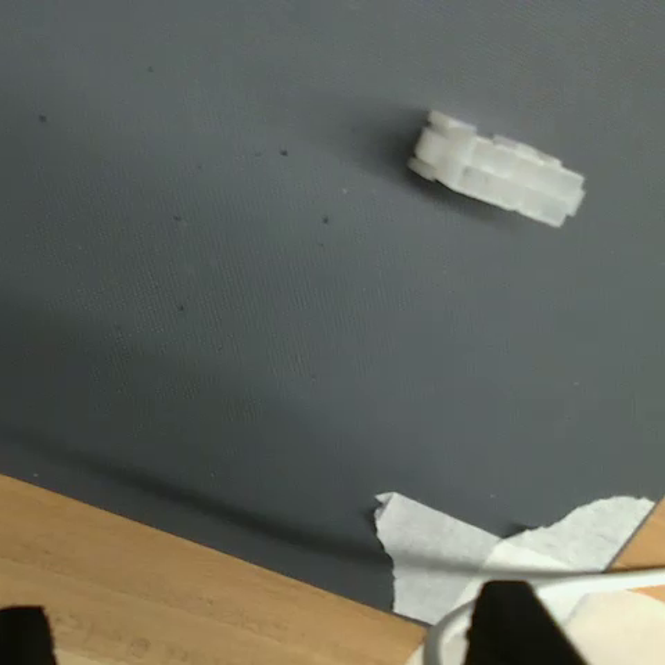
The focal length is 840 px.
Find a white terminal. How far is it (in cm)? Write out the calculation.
Position in the image: (500, 172)
Endpoints: (419, 140), (579, 201)
Size in pixels = √((579 − 419)² + (201 − 140)²) = 171 px
Actual size ≈ 3.2 cm
Distance = focal length × actual size ÷ size in pixels = 840 × 3.2 ÷ 171 = 15.7 cm
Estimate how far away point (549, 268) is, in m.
0.188
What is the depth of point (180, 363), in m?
0.190
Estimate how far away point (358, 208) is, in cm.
18.0
